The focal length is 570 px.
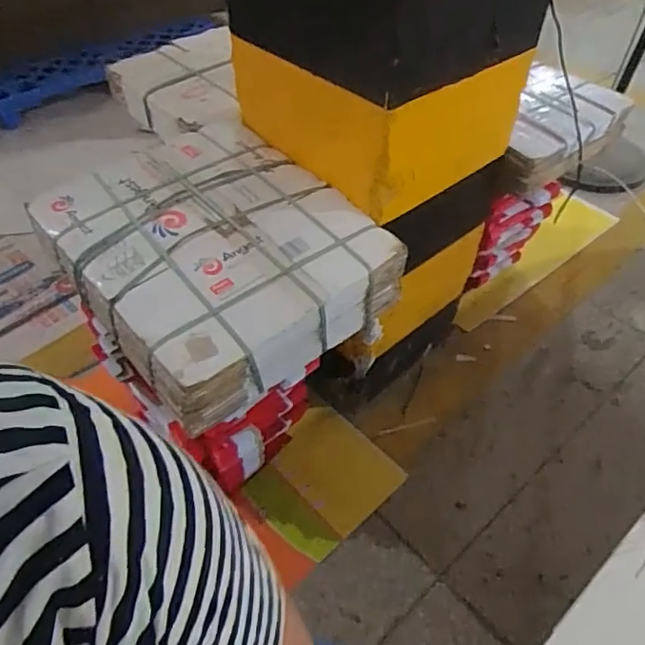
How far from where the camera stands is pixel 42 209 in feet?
3.144

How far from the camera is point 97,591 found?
18.7 centimetres

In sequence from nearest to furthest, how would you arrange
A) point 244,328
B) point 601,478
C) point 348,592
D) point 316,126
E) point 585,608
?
point 585,608 < point 244,328 < point 316,126 < point 348,592 < point 601,478

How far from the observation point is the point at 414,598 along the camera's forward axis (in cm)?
113.5

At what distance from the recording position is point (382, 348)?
1309 millimetres

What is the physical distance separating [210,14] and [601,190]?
1.574 meters

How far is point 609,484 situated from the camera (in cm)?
130.3

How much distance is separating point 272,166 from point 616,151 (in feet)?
5.194

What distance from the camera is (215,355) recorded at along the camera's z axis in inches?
31.75

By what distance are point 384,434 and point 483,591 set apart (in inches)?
15.98

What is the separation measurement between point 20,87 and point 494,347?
1923 mm

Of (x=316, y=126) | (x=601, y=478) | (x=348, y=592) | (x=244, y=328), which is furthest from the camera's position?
(x=601, y=478)

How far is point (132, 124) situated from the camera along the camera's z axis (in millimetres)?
2181

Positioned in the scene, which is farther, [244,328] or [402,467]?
[402,467]

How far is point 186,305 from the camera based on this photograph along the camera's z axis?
102.1 cm

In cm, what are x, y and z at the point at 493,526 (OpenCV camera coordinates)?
(37.7, 45.0, 124.8)

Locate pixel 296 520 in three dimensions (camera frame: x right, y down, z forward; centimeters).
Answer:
(-5.8, 43.7, 124.6)

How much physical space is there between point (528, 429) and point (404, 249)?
0.692 meters

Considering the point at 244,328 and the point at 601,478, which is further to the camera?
the point at 601,478

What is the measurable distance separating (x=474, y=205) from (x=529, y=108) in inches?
10.80

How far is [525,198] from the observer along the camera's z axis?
149.7 centimetres

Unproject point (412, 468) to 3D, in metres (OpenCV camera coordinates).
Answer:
(0.212, 0.345, 1.336)

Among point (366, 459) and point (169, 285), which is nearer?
point (169, 285)
